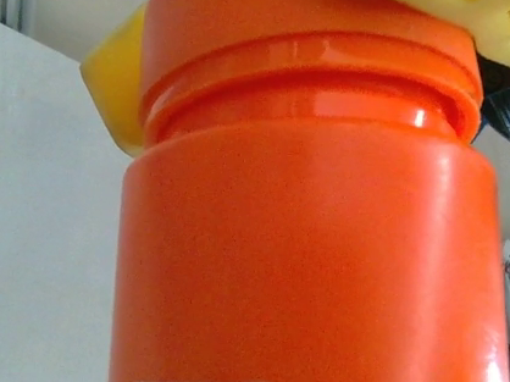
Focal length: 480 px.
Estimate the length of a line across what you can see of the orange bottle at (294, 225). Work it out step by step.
Actual size ≈ 4.8 cm
Opposite edges: (121, 225), (499, 225)
Apparent size = 499 - 121 = 378 px
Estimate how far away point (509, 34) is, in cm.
6.8
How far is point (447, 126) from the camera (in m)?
0.062
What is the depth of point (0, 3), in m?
0.638
